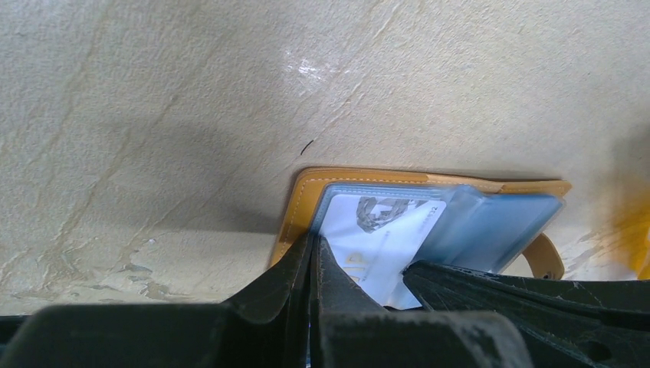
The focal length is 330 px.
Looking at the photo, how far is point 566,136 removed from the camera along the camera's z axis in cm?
15.5

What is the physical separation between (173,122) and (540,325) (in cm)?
15.0

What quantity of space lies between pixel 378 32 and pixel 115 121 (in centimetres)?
7.8

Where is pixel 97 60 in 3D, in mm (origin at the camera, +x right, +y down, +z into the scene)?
(-56, -31, 79)

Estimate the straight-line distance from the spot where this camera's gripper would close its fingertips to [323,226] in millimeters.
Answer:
11

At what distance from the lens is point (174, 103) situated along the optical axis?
9.2 cm

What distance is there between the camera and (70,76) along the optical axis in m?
0.080

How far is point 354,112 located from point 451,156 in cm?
5.5

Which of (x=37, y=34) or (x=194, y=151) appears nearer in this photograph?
(x=37, y=34)

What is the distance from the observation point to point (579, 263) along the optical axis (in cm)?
30.7

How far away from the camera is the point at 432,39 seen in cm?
10.0

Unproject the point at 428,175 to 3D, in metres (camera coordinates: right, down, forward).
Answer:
(0.043, -0.005, 0.144)

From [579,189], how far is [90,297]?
0.267m

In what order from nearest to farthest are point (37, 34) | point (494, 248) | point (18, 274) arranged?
point (37, 34)
point (18, 274)
point (494, 248)

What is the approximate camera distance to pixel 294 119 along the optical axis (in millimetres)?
107

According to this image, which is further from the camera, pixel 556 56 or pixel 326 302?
pixel 556 56

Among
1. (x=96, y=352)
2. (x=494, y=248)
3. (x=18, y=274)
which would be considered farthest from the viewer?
(x=494, y=248)

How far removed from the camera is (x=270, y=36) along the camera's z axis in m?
0.086

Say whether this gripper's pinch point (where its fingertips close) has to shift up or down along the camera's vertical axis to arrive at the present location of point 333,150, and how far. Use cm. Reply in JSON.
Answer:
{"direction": "up", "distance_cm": 3.7}

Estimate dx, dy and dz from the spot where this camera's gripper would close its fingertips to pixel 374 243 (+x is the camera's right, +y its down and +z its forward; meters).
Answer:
(0.029, 0.003, 0.009)

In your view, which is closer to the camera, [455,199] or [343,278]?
[343,278]

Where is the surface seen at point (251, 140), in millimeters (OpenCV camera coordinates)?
(-26, -15, 108)

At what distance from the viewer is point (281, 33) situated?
0.086 m

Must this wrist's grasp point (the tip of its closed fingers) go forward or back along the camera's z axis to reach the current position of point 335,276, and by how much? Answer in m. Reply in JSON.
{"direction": "back", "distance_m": 0.055}

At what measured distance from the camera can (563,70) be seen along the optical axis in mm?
124

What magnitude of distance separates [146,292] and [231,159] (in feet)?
0.287

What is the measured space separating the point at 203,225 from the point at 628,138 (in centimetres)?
21.6
